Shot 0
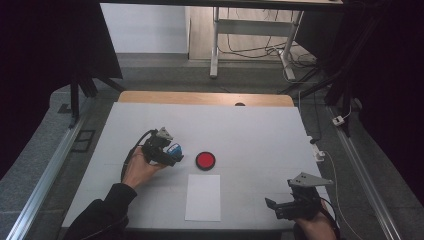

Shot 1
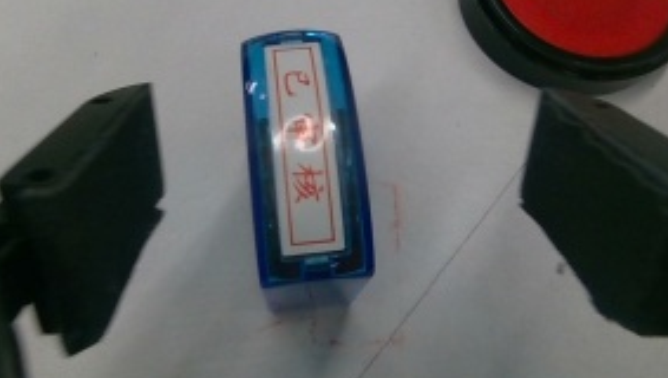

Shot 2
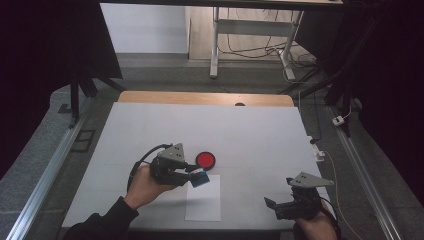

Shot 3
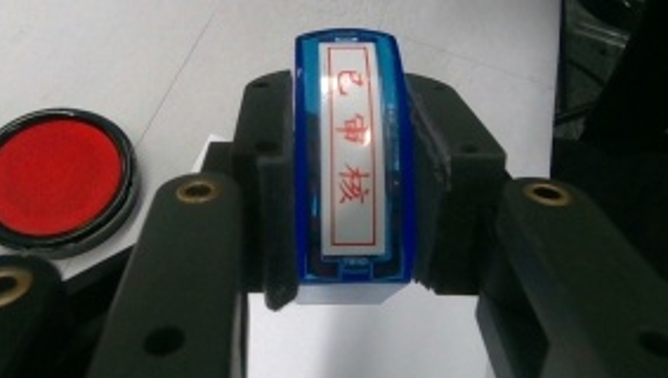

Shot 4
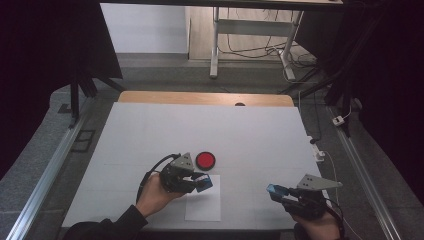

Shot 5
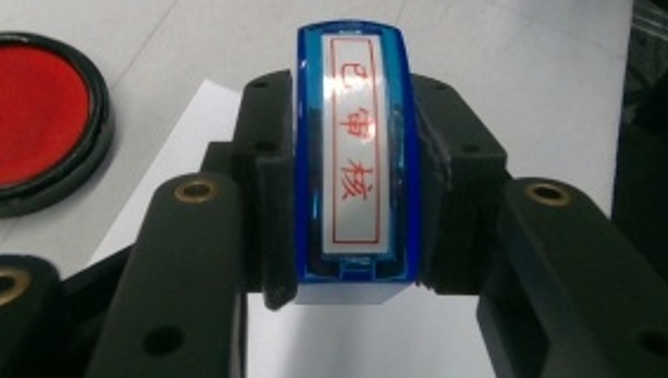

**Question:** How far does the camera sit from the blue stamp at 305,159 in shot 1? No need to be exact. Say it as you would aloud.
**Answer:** Eighty-seven millimetres.

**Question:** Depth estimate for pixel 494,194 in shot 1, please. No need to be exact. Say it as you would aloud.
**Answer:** One hundred forty-five millimetres.

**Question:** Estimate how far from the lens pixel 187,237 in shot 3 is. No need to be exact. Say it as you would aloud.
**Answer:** Seventy millimetres.

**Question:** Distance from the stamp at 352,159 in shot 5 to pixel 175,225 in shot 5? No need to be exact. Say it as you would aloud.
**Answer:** Thirty-seven millimetres.

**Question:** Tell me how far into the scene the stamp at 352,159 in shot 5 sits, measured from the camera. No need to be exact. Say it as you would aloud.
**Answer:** Ninety-five millimetres.

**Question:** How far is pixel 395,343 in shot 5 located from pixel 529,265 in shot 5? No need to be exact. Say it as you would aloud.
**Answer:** One hundred ten millimetres.

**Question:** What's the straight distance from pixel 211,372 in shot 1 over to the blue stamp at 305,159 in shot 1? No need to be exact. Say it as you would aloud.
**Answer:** Sixty-nine millimetres.

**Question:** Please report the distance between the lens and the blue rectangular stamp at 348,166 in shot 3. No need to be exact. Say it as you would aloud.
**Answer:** Ninety-nine millimetres.

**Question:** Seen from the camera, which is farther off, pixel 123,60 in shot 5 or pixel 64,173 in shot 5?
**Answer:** Pixel 123,60 in shot 5.

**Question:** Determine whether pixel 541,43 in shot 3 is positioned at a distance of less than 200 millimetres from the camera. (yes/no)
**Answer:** No.

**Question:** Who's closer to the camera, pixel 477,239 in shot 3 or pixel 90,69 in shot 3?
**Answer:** Pixel 477,239 in shot 3.

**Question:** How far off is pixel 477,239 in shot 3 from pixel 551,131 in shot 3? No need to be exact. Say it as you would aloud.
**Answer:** Two hundred nineteen millimetres.

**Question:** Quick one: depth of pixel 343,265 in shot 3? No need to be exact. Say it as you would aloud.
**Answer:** Ninety-nine millimetres.

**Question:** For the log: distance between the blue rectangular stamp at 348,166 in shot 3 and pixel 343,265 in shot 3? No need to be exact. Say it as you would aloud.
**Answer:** Nineteen millimetres.

